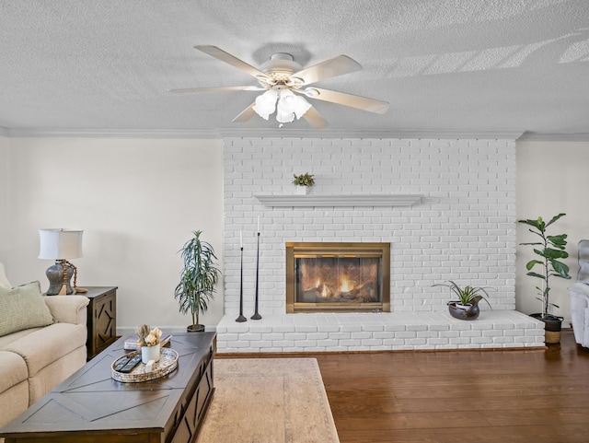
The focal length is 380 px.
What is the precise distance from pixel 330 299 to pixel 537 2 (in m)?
3.25

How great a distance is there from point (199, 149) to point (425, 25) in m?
2.89

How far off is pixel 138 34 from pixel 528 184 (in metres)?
4.25

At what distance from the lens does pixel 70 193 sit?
4184 millimetres

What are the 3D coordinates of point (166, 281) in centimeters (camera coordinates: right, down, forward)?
(-142, 66, 424)

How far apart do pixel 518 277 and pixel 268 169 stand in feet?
10.2

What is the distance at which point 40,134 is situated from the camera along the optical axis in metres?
4.13

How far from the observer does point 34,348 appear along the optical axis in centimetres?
244

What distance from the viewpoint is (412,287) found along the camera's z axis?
423 cm

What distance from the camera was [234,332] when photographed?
370 centimetres

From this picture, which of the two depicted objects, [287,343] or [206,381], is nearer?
[206,381]

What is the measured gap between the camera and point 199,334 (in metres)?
2.62

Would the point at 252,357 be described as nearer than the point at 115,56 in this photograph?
No

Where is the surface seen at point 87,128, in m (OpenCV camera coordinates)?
(-2.18, -0.98, 4.05)

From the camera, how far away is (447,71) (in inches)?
98.8

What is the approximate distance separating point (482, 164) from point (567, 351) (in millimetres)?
2034

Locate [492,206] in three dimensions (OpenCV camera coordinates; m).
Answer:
(2.21, -0.16, 4.26)

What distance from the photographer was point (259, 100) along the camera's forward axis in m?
2.02

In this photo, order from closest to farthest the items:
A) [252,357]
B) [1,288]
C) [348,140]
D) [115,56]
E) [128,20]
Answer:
1. [128,20]
2. [115,56]
3. [1,288]
4. [252,357]
5. [348,140]

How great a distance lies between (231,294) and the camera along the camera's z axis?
416 centimetres

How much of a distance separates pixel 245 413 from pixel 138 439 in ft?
3.49

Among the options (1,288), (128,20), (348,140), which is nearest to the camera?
(128,20)

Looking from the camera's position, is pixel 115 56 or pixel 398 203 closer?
pixel 115 56
